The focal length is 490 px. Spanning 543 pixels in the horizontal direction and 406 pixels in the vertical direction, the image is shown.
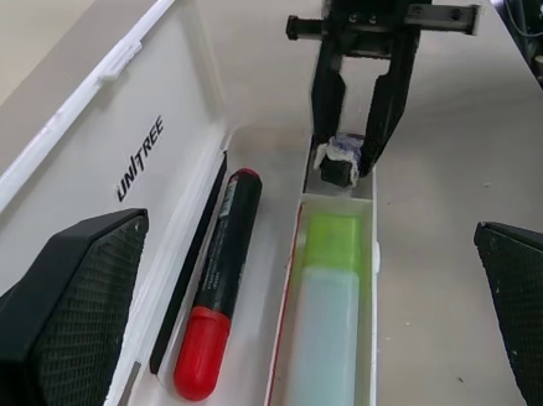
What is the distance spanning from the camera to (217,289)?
8.23 inches

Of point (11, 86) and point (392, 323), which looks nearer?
point (392, 323)

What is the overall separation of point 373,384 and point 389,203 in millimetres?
105

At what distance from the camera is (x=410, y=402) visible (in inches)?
7.23

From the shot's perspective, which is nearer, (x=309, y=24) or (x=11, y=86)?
(x=309, y=24)

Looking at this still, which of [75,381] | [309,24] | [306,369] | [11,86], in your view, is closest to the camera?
[75,381]

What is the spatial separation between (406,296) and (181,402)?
4.20 inches

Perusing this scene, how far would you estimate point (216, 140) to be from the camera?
0.908 ft

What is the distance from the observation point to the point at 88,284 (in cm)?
7.2

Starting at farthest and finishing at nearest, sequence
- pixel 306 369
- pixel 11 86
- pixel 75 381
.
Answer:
pixel 11 86 → pixel 306 369 → pixel 75 381

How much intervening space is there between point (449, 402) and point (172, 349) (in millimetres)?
109

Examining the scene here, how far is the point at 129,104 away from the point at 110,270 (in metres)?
0.117

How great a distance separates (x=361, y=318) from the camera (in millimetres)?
209

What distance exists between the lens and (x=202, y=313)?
7.90 inches

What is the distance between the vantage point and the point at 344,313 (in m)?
0.207

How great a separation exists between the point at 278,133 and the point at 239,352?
0.478ft

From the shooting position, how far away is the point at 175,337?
202mm

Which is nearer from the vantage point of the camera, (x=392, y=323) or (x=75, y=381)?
(x=75, y=381)

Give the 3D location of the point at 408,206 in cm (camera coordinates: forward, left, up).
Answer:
(26.1, -7.3, -0.2)

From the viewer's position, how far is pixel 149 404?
0.180m

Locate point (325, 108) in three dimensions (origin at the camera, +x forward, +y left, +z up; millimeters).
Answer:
(253, -28, 49)

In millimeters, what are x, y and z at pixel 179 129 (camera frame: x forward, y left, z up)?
(233, 45, 36)
